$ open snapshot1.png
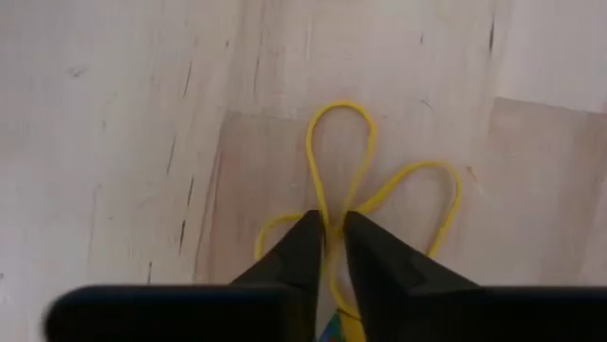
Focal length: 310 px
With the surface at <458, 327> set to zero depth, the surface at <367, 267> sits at 1.5 in.
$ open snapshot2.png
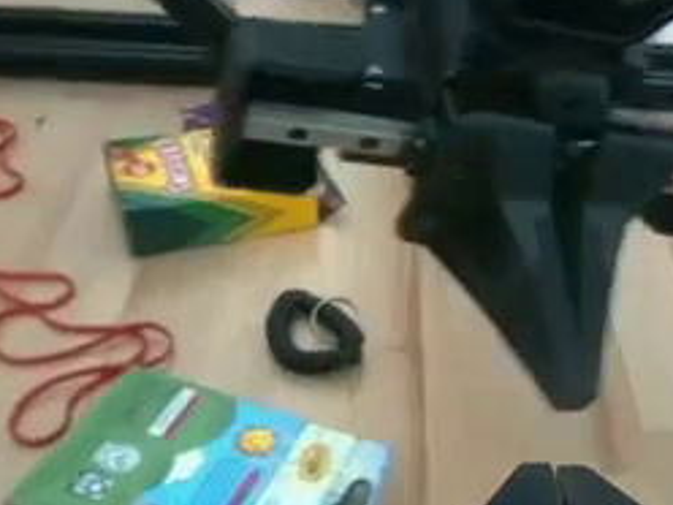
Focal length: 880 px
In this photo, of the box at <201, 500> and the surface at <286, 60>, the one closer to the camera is the surface at <286, 60>.
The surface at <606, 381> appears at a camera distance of 14.9 in.
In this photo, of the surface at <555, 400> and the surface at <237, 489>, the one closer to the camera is the surface at <555, 400>.
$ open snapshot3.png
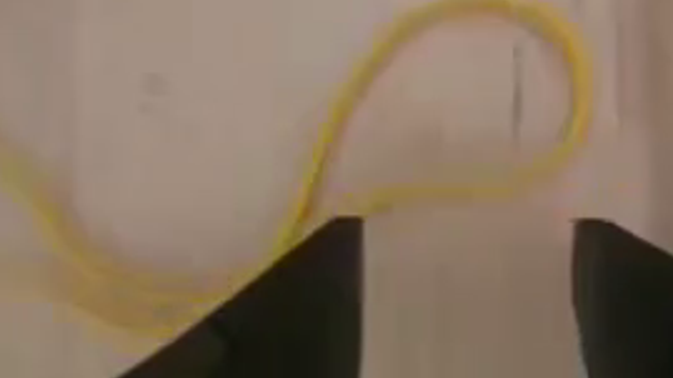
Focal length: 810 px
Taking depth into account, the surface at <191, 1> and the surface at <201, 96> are 0.6 in apart.
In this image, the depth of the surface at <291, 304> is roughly 3.2 in.
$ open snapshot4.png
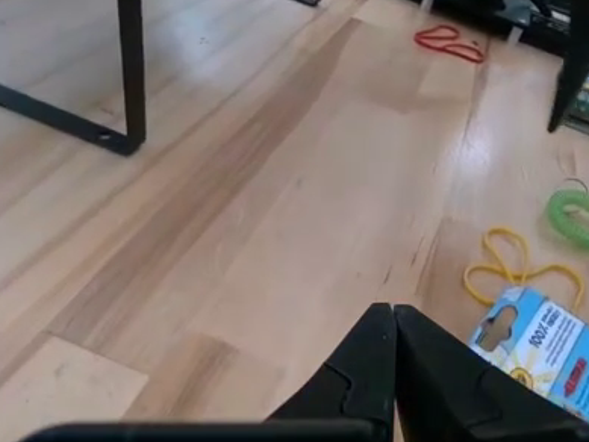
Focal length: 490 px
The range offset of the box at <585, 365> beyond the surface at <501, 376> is 4.9 in.
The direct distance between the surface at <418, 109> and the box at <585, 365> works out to 9.6 in.
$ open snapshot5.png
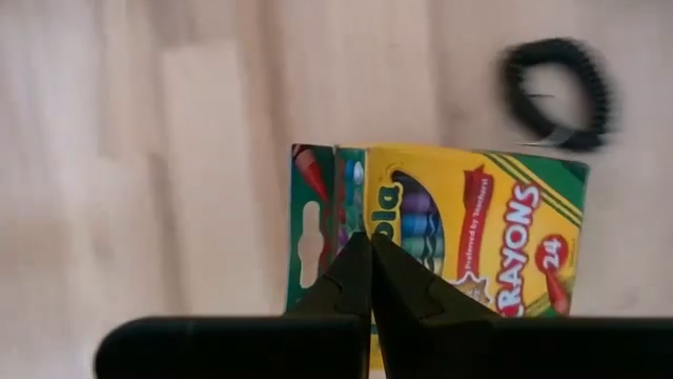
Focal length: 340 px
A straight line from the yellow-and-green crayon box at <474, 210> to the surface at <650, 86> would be 4.3 in long.
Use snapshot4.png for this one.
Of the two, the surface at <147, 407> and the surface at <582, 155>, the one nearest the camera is the surface at <147, 407>.
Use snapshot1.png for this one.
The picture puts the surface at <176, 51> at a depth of 4.0 in.
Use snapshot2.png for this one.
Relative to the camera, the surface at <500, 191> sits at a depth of 9.4 in.
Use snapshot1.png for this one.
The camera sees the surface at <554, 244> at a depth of 4.4 in.
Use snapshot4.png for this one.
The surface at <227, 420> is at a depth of 7.1 in.
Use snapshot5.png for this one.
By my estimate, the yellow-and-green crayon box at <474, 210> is 4.5 in from the camera.
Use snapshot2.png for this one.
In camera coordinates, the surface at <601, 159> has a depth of 9.6 in.
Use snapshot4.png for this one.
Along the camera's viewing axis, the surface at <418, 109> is 15.0 in out.
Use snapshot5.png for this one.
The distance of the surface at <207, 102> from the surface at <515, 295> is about 6.4 in.
